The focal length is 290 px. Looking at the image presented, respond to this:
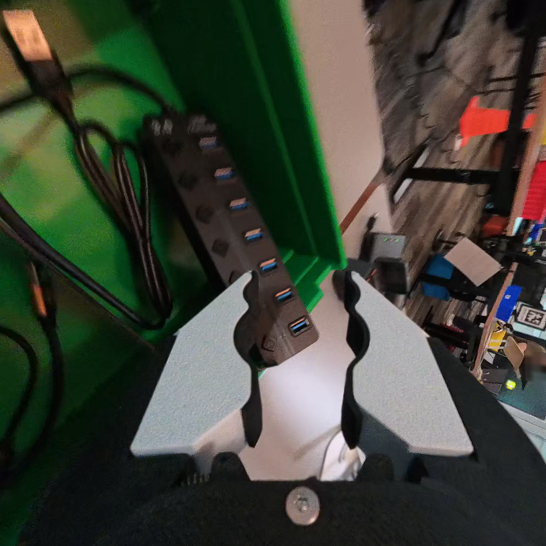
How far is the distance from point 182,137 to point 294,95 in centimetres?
7.4

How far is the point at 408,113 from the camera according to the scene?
190.2 centimetres

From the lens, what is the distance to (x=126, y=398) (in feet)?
0.241

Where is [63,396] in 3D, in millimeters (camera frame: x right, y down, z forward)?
(-145, 88, 214)

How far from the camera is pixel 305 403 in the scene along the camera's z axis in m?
0.478

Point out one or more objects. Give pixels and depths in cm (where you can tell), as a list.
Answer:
- green bin (240,63): 17.7 cm
- hub (230,230): 19.7 cm
- cables (103,177)

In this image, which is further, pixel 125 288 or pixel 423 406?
pixel 125 288

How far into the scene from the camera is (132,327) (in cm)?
23.4

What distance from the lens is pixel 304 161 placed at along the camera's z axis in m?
0.197

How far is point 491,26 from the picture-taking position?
251.7 centimetres

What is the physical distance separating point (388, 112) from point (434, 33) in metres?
0.655

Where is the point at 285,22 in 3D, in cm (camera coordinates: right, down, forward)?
(0.7, -11.4, 14.8)

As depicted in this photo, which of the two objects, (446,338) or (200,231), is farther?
(446,338)

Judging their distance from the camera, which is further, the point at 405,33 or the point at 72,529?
the point at 405,33

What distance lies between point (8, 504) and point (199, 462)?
0.225m

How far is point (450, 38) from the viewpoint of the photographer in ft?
6.397

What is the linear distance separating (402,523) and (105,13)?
0.258 m

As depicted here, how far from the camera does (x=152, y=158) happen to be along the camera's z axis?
19.8 cm
